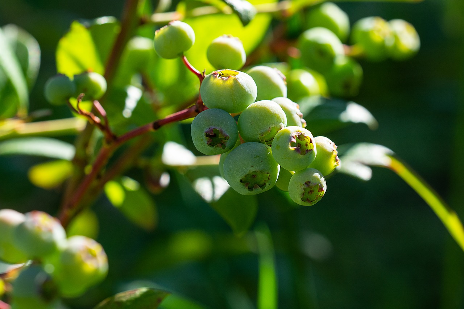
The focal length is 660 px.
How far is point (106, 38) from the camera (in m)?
0.146
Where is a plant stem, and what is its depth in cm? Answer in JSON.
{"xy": [107, 153], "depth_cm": 12.6}
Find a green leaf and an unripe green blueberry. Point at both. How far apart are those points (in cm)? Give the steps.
Green leaf: pixel (333, 114), depth ~ 14.1 cm
Unripe green blueberry: pixel (79, 266), depth ~ 13.1 cm
Gap in the image plane ~ 6.0 cm
Depth gap = 14.1 - 13.1 = 1.0 cm
Straight-line distance = sqrt(gap in the image plane**2 + depth gap**2) = sqrt(6.0**2 + 1.0**2) = 6.1 cm
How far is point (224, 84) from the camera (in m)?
0.106
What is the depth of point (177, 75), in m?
0.154
